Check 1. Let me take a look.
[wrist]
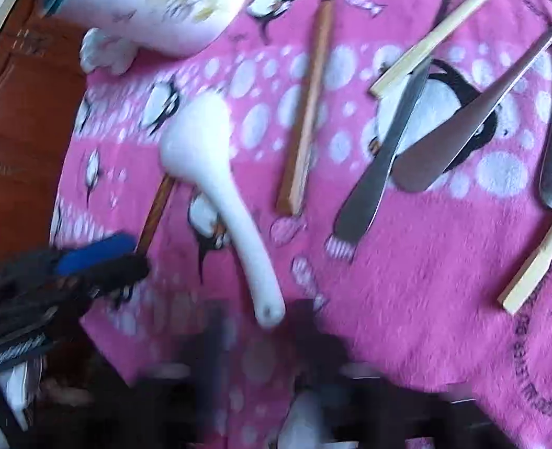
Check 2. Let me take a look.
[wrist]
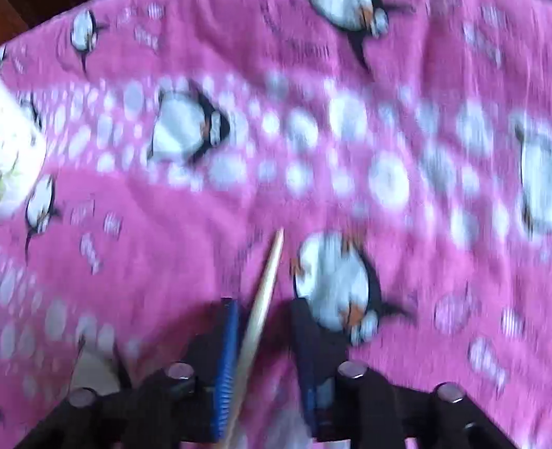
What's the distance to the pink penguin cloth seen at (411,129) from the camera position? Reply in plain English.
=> Looking through the camera, the pink penguin cloth seen at (411,129) is about 5.2in away.
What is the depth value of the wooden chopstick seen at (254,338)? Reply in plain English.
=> Relative to the camera, the wooden chopstick seen at (254,338) sits at a depth of 4.5in.
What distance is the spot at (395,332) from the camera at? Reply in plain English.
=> The camera's distance to the spot at (395,332) comes out to 4.2in.
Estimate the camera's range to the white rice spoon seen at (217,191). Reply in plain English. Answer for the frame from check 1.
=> The estimated depth of the white rice spoon seen at (217,191) from the camera is 6.4in.
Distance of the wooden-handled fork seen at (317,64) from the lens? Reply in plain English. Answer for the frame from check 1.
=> The camera sees the wooden-handled fork seen at (317,64) at a depth of 5.5in.
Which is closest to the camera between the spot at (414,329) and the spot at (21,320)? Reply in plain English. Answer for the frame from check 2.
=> Of the spot at (414,329) and the spot at (21,320), the lower depth value goes to the spot at (414,329).
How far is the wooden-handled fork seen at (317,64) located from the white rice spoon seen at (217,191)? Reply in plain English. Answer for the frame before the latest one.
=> The segment joining the wooden-handled fork seen at (317,64) and the white rice spoon seen at (217,191) has a length of 3.2in.
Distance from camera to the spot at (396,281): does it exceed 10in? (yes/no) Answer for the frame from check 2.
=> no
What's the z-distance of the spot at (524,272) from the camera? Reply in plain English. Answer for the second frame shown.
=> The camera sees the spot at (524,272) at a depth of 4.1in.
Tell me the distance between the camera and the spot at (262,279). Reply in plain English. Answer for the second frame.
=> From where the picture was taken, the spot at (262,279) is about 4.9in away.
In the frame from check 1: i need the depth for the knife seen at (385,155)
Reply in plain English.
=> Seen from the camera, the knife seen at (385,155) lies at a depth of 4.7in.
